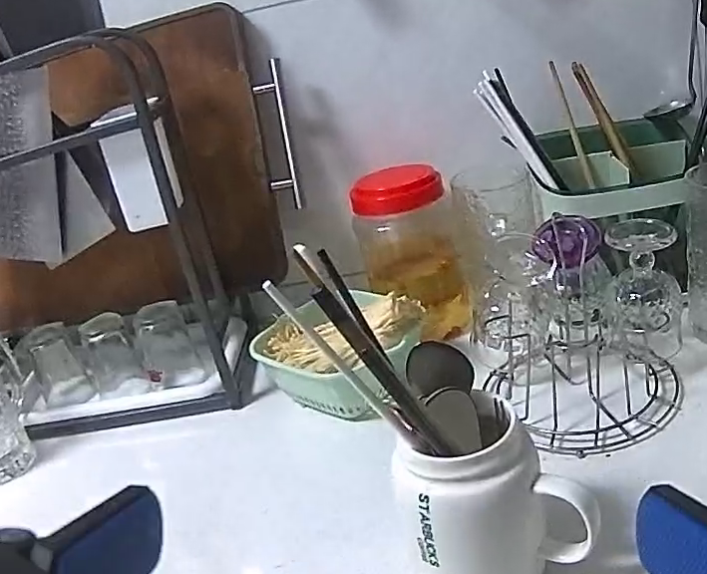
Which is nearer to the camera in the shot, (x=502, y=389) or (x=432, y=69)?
(x=502, y=389)

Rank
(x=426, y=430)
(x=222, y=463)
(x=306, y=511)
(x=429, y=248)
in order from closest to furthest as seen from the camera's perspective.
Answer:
(x=426, y=430) < (x=306, y=511) < (x=222, y=463) < (x=429, y=248)

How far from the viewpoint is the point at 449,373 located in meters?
0.400

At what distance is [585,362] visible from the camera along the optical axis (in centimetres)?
63.5

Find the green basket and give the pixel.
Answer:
(325, 353)

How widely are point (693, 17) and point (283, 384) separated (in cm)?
55.6

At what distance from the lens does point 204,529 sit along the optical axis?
54.6 cm

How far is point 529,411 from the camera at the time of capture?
59.4 centimetres

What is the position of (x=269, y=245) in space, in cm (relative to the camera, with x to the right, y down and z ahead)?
(-8.3, -4.1, 72.7)

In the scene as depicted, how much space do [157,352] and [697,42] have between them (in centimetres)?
64.7

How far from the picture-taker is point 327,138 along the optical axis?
2.482 feet

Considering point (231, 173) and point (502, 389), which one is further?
point (231, 173)

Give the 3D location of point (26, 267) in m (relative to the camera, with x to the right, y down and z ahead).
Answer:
(-0.357, -0.023, 0.749)

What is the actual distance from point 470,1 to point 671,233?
312mm

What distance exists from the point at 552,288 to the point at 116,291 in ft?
1.458

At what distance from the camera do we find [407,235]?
69.4 centimetres

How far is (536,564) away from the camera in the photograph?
0.410 meters

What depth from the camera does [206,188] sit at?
72.3 centimetres
